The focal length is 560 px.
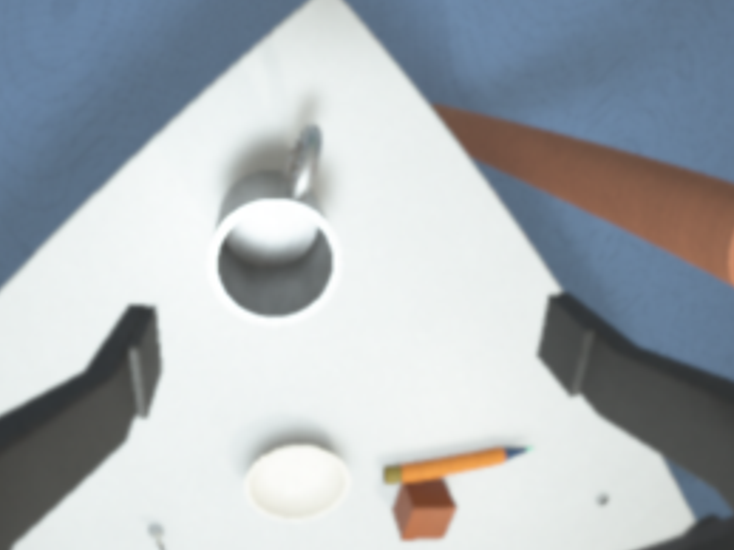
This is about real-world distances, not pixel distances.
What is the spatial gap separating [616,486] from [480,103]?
100.9 cm

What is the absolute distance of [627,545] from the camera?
57.4 cm

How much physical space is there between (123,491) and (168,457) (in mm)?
58

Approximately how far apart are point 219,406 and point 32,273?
0.162m

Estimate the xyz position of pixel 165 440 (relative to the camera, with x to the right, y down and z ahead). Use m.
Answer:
(-0.147, 0.129, 0.390)

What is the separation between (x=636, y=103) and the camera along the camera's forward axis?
1.396 m

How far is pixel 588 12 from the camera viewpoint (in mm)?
1275

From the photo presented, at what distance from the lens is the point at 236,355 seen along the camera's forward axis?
14.71 inches

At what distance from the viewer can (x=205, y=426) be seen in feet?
1.282

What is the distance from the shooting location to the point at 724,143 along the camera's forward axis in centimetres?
151.6

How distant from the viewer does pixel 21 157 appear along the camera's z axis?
3.668ft

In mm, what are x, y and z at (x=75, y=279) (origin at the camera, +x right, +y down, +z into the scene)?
(-191, 7, 331)

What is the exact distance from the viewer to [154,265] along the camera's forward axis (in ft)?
1.111
